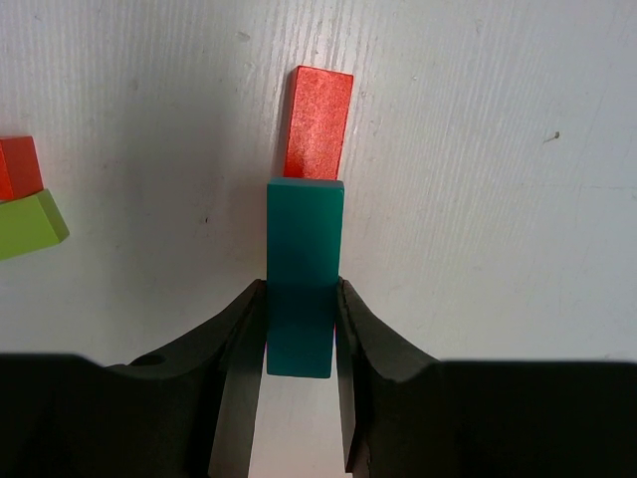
Q1. Give the 3D coordinates of the teal bar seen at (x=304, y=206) relative to the camera origin, in millimetres, with the axis convention x right, y down, z forward.
A1. (-5, -13, 129)

